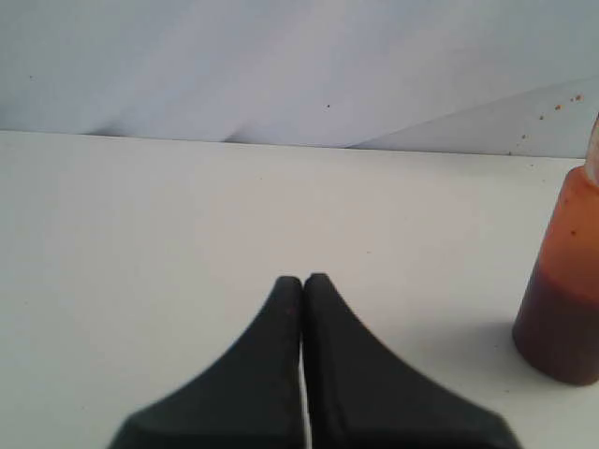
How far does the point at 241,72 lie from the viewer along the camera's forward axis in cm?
66.4

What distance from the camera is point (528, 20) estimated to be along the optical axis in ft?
2.044

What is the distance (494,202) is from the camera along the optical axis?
58.2 cm

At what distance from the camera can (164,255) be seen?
0.462m

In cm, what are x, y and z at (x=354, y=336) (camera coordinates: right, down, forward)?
(1.1, 2.5, 8.8)

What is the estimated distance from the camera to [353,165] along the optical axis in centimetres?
66.9

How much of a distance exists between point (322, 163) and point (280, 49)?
170mm

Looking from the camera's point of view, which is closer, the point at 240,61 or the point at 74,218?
the point at 74,218

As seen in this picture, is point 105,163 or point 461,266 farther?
point 105,163

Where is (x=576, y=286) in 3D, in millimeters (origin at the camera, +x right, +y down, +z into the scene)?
(188, 56, 315)

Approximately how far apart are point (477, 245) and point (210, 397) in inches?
18.79

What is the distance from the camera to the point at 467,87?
677 mm

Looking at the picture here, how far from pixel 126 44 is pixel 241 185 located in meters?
0.260

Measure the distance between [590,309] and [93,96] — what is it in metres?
0.665

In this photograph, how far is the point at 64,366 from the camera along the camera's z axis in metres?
0.341

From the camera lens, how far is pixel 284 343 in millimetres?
85

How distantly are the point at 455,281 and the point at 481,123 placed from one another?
0.354 meters

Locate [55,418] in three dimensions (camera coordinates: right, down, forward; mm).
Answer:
(-158, 141, 304)

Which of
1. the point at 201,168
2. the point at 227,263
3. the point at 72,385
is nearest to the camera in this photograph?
the point at 72,385

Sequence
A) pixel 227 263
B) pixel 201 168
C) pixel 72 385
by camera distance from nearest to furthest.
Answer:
pixel 72 385 → pixel 227 263 → pixel 201 168

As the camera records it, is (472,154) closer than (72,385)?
No

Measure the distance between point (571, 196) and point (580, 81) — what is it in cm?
46.5

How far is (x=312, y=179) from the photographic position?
0.626 metres
